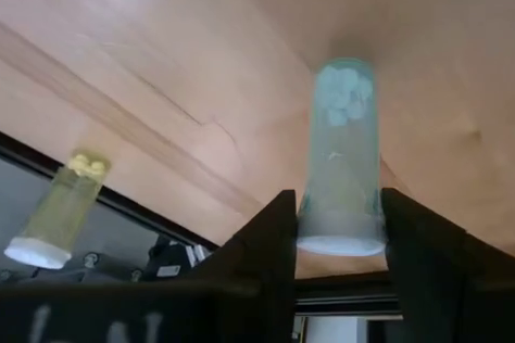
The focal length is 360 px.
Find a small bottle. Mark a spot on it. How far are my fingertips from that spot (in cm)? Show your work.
Where the fingertips would meet: pixel (346, 207), depth ≈ 10.9 cm
Small bottle: pixel (40, 246), depth ≈ 17.4 cm
Ahead = object depth − fingertip depth = 17.4 − 10.9 = 6.5 cm
Right of the fingertips ≈ -14.5 cm
Down from the fingertips ≈ 3.1 cm
Total distance = √(ahead² + right² + down²) = √(6.5² + (-14.5)² + 3.1²) = 16.2 cm
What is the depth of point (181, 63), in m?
0.147
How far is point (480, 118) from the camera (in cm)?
15.2
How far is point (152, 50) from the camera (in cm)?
14.3
